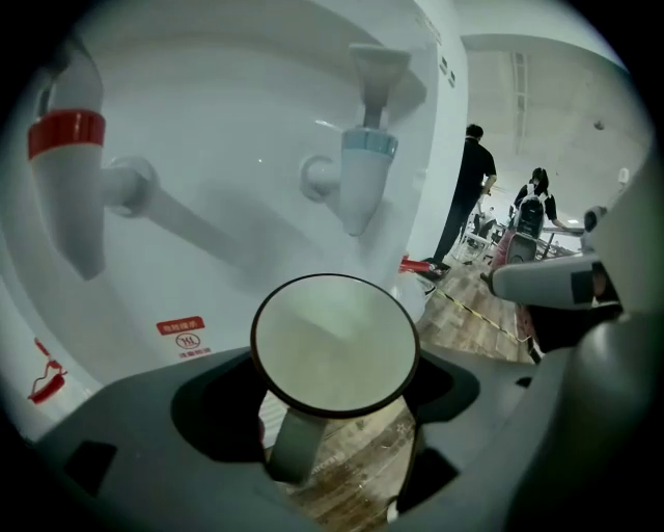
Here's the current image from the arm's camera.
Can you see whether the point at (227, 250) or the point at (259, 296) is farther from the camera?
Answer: The point at (259, 296)
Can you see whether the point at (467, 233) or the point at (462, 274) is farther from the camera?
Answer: The point at (467, 233)
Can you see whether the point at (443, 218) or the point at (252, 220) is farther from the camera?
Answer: The point at (443, 218)
